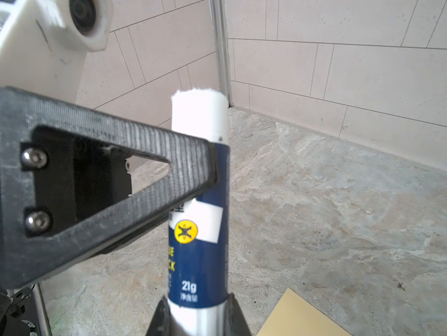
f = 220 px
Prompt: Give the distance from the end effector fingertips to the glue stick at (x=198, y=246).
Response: It's 32 millimetres.

